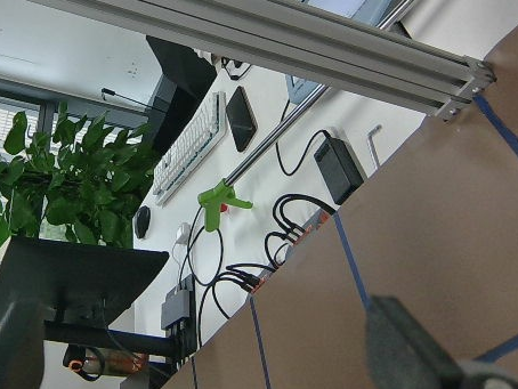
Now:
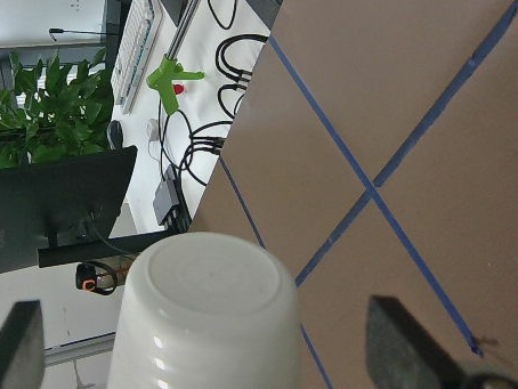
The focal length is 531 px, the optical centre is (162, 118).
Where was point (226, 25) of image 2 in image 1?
[288, 172]
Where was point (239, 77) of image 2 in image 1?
[290, 229]
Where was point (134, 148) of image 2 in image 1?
[165, 254]
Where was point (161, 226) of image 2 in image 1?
[163, 331]
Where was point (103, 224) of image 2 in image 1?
[110, 313]
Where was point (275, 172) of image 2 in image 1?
[305, 341]
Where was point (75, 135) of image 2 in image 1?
[96, 197]
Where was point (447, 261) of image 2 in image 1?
out of view
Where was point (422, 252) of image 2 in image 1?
out of view
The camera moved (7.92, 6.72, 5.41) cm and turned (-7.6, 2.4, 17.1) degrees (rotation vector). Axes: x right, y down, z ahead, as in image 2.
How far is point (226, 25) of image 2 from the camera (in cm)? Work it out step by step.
Same point in image 1: (288, 172)
Lens distortion: small
With the camera's turn undone = (288, 172) rotated by (7.6, -2.4, -17.1) degrees = (265, 66)
Parallax in y = 66 - 25 = 41 px
Pixels from centre = 66 - 118 = -52 px
Depth = (focal length · move down - pixels from centre · move ahead) / parallax = (531 · 6.72 - (-52) · 5.41) / 41 = (3568.32 - (-281.32)) / 41 = 3849.64 / 41 = 93.9 cm
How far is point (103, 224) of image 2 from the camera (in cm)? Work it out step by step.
Same point in image 1: (110, 313)
Lens distortion: small
With the camera's turn undone = (110, 313) rotated by (7.6, -2.4, -17.1) degrees = (138, 247)
Parallax in x = 138 - 103 = 35 px
Pixels from centre = 138 - 162 = -24 px
Depth = (focal length · move right - pixels from centre · move ahead) / parallax = (531 · 7.92 - (-24) · 5.41) / 35 = (4205.52 - (-129.84)) / 35 = 4335.36 / 35 = 123.9 cm
